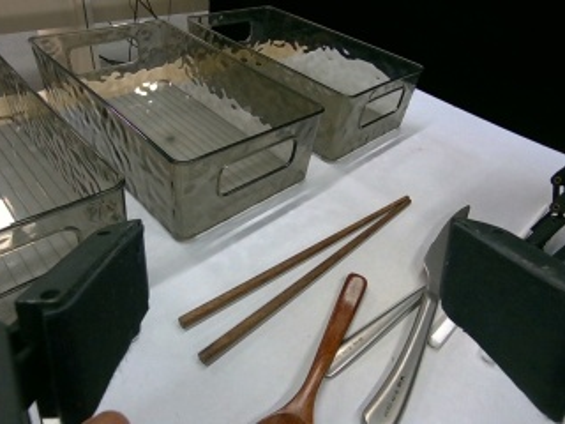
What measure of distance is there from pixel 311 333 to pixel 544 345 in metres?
0.198

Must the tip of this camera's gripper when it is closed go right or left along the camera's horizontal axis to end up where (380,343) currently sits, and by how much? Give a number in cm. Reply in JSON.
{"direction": "right", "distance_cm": 6.1}

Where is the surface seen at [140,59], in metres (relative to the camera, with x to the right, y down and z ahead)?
(-0.174, -0.186, 0.457)

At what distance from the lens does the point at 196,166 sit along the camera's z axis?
254 mm

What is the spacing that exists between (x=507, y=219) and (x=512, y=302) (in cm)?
35.7

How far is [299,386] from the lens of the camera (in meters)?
0.229

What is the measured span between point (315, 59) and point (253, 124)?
0.658 ft

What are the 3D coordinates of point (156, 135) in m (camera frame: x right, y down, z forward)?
(-0.133, -0.081, 0.396)

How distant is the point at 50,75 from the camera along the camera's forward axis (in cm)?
35.6

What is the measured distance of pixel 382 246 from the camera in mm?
329

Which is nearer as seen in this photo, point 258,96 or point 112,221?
point 112,221

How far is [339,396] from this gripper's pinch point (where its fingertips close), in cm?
15.6

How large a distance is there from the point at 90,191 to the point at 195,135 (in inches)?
5.99

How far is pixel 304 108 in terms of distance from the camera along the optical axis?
1.140ft

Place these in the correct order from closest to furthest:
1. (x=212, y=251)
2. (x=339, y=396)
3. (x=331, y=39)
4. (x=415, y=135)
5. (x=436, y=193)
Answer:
1. (x=339, y=396)
2. (x=212, y=251)
3. (x=436, y=193)
4. (x=415, y=135)
5. (x=331, y=39)

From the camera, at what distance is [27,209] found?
293 mm

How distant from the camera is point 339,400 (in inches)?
8.91

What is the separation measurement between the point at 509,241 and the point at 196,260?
23.5 cm

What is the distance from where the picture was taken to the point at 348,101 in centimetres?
36.2

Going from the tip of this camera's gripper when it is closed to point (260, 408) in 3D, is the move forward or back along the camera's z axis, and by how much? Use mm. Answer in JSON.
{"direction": "forward", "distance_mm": 101}

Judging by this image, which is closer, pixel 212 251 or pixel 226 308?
pixel 226 308

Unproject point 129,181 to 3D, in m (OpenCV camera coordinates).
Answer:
(-0.128, -0.026, 0.315)

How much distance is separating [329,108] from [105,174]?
222mm

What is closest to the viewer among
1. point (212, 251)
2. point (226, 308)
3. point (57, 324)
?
point (57, 324)

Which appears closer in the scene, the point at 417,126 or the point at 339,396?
the point at 339,396

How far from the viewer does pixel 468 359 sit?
0.856ft

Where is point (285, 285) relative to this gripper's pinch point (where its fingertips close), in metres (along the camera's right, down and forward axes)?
(-0.003, 0.046, 0.169)
